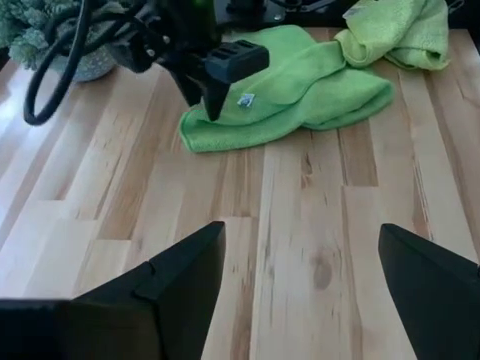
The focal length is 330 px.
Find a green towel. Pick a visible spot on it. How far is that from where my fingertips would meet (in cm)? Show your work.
Where the fingertips would meet: pixel (309, 239), depth: about 11.0 cm
Green towel: pixel (395, 31), depth: about 44.2 cm
Forward = object depth - fingertip depth = 44.2 - 11.0 = 33.2 cm
Right of the fingertips: about 14.9 cm
Down from the fingertips: about -22.8 cm
Straight-line distance = sqrt(forward^2 + right^2 + down^2) = sqrt(33.2^2 + 14.9^2 + (-22.8)^2) = 42.9 cm
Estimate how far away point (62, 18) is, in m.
0.359
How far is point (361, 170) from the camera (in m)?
0.381
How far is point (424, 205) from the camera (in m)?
0.355
